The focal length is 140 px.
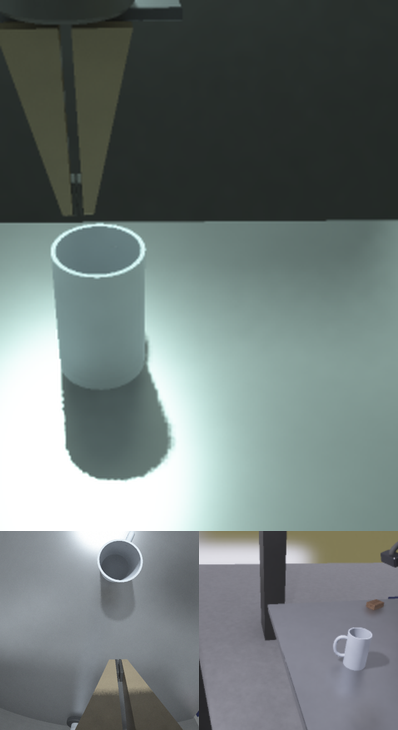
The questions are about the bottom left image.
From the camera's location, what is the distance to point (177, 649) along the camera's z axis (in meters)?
0.337

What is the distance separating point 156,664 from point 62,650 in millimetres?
265

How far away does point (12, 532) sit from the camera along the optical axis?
0.242m

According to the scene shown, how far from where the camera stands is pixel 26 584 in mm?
292

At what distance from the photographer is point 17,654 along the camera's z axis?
364mm

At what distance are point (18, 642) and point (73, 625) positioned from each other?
185 millimetres

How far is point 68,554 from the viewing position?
0.875 ft

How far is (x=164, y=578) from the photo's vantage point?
0.275 meters

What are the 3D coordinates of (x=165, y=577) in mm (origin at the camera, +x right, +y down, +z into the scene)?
(153, -125, 275)

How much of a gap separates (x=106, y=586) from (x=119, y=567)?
5.4cm

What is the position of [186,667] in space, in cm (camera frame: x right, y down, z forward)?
(27.7, 11.7, 35.8)

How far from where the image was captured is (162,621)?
0.312 m

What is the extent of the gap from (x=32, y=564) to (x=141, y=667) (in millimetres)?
395

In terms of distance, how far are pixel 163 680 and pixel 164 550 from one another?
37.0 cm

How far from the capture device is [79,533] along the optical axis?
0.817 feet

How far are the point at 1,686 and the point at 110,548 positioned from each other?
2.004ft

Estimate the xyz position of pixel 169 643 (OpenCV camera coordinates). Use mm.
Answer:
(190, 34, 332)

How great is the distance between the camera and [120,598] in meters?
0.298
